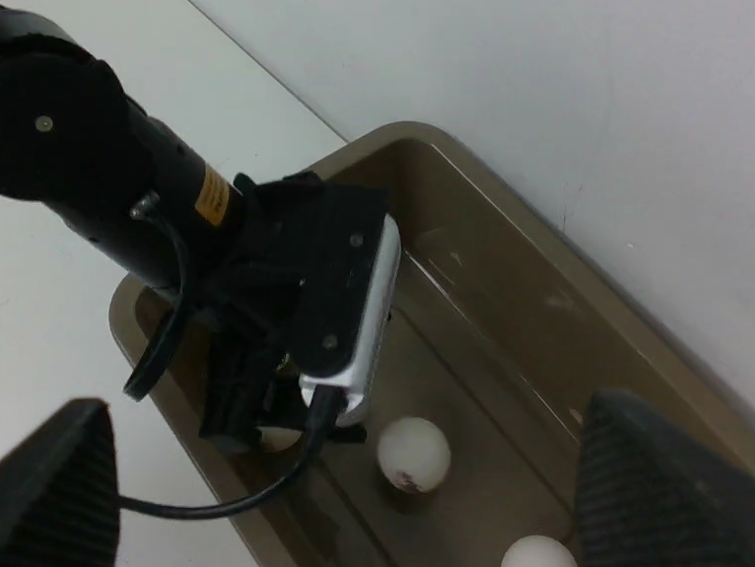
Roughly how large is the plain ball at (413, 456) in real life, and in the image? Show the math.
True size ≈ 4.1 cm
Opposite edges: (413, 417), (413, 492)
Size in pixels = 492 − 417 = 75 px
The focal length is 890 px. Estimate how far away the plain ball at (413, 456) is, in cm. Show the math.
Distance = focal length × true size ÷ size in pixels = 890 × 4.1 ÷ 75 = 48.7 cm
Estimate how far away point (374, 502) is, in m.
0.513
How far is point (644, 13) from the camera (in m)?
0.377
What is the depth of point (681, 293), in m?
0.464
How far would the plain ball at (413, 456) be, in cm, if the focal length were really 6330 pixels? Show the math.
Distance = focal length × true size ÷ size in pixels = 6330 × 4.1 ÷ 75 = 346.0 cm
